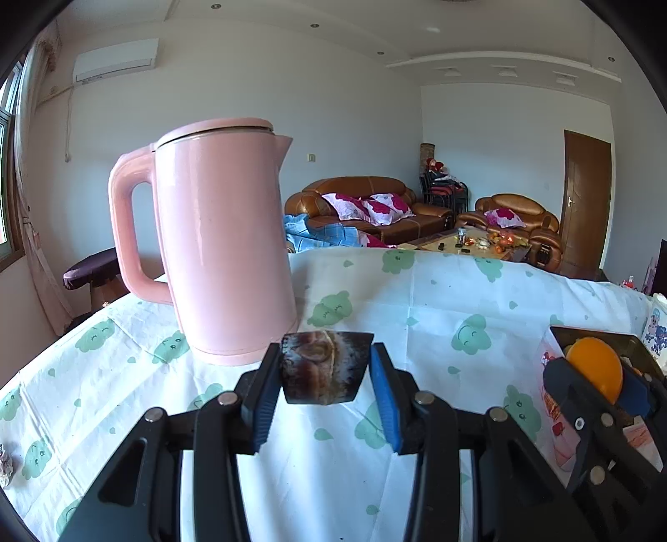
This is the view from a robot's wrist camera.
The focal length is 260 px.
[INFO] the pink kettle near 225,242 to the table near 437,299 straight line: 252 millimeters
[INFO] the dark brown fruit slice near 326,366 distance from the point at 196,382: 174 millimeters
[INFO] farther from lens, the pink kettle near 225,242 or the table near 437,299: The table
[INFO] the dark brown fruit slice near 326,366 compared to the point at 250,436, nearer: The point at 250,436
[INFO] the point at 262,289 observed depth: 237 millimeters
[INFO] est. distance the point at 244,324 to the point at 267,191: 125 millimeters
